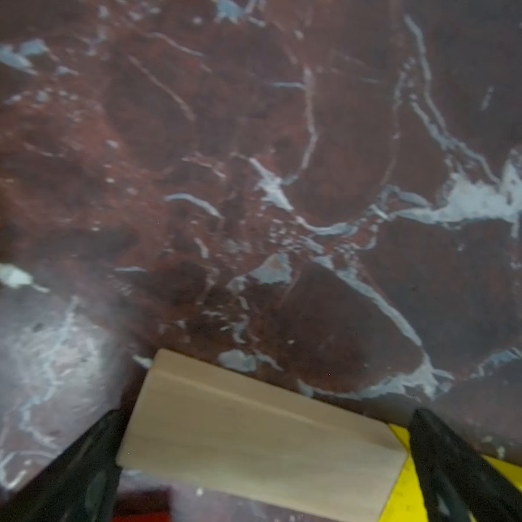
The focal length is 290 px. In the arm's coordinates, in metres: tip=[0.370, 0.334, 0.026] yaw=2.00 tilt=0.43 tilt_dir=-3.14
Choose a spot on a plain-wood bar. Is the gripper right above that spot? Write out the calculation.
Plain-wood bar: pixel (259, 448)
Where the gripper would land: (269, 423)
Offset right in the picture ≈ -0.003 m
Offset up in the picture ≈ -0.003 m
Picture right, in the arm's axes = (cos(yaw), sin(yaw)) = (cos(2.00), sin(2.00)) = (-0.416, 0.909)
Picture up, in the arm's axes = (-sin(yaw), cos(yaw)) = (-0.909, -0.416)
Move = offset right × picture right + offset up × picture up = -0.003 × (-0.416, 0.909) + (-0.003) × (-0.909, -0.416) = (0.004, -0.001) m
Target = tip + move = (0.370, 0.334) + (0.004, -0.001) = (0.374, 0.333) m
Distance to move = √(0.004² + (-0.001)²) = 0.004 m
Lined up (within 0.02 m)? 0.004 < 0.02, so yes
